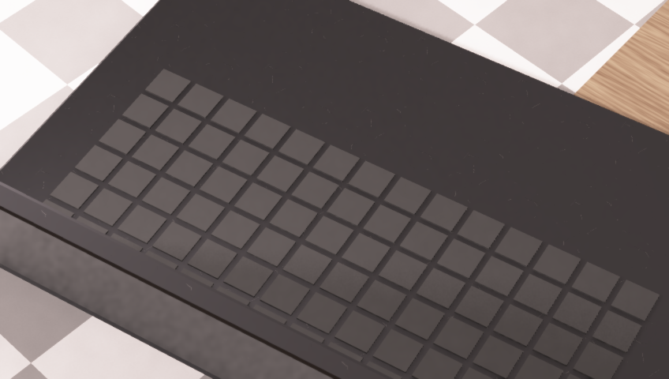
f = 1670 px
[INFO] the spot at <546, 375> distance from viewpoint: 70.3 centimeters
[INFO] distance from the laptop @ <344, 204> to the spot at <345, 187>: 1.1 centimeters
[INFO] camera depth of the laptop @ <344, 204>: 76.1 centimeters
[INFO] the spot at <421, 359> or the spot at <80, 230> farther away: the spot at <421, 359>
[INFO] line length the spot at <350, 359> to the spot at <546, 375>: 23.0 centimeters
